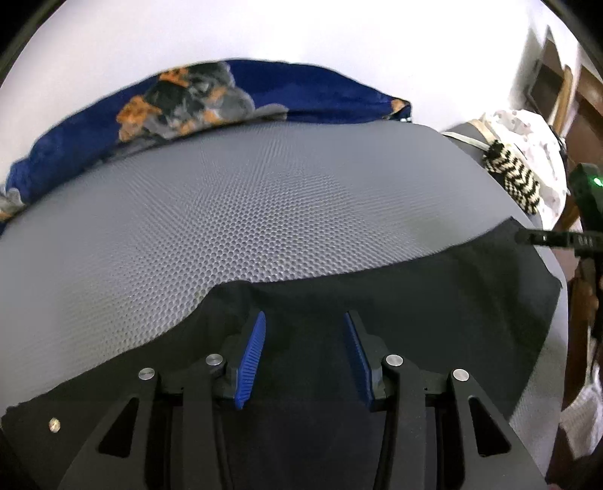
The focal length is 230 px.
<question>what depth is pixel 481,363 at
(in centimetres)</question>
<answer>15.4 centimetres</answer>
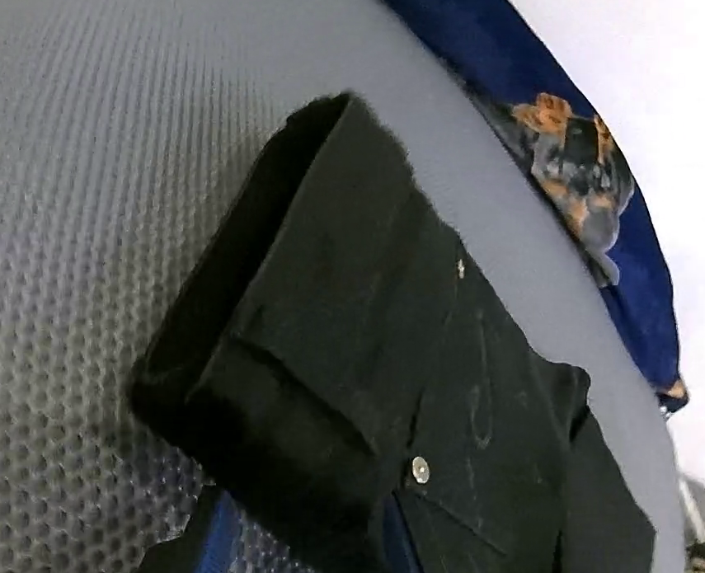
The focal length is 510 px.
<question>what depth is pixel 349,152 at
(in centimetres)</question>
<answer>17.9 centimetres</answer>
